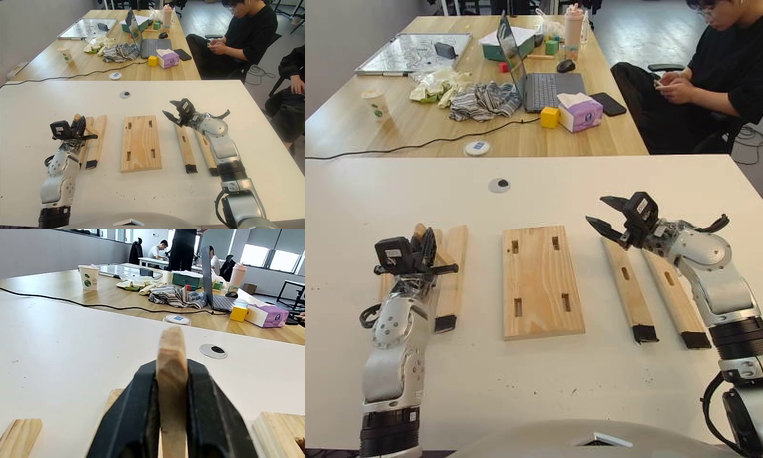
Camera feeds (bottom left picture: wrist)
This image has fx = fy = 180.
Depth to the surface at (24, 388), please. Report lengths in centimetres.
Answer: 20.4 centimetres.
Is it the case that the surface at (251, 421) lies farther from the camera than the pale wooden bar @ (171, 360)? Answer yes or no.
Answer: Yes.
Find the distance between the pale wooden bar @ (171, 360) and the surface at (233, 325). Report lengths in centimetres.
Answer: 52.3 centimetres.
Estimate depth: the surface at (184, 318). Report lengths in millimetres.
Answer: 507 millimetres.
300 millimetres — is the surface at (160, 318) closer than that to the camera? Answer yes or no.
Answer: No.
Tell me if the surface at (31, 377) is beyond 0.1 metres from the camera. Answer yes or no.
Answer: Yes.
